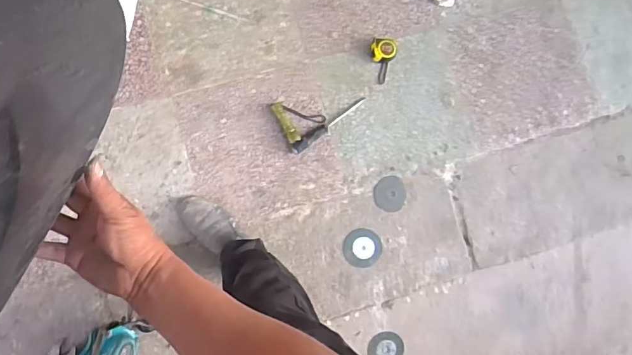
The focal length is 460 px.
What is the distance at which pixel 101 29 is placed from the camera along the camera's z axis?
26.1cm

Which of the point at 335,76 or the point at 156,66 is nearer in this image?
the point at 156,66

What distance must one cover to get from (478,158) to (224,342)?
113.5cm

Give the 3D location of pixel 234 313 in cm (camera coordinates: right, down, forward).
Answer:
(-7.8, 12.8, 42.8)

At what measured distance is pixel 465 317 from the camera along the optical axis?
141.2 cm

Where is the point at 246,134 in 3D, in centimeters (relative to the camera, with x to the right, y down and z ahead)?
(-19.1, -11.7, 121.9)

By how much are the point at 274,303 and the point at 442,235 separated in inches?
30.90

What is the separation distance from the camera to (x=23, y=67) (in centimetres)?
19.5

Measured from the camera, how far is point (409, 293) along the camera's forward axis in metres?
1.335

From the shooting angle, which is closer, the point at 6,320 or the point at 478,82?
the point at 6,320

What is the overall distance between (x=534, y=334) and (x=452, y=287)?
0.285m

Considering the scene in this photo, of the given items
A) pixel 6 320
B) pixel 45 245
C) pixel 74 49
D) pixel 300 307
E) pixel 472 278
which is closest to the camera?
pixel 74 49

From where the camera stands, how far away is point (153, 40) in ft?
3.798

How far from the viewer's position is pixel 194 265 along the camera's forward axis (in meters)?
1.200

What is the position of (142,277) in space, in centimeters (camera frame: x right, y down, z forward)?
(-17.9, 10.3, 45.1)

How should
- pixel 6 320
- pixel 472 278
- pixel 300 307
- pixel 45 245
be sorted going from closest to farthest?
pixel 45 245
pixel 300 307
pixel 6 320
pixel 472 278

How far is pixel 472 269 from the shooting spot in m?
1.383

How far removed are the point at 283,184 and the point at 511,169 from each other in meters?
0.661

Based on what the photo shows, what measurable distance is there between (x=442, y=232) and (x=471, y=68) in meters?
0.483

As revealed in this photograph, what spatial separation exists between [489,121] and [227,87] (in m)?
0.750

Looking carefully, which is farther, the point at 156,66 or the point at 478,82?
the point at 478,82

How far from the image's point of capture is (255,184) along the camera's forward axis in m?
1.226

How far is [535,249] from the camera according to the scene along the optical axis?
4.732 feet
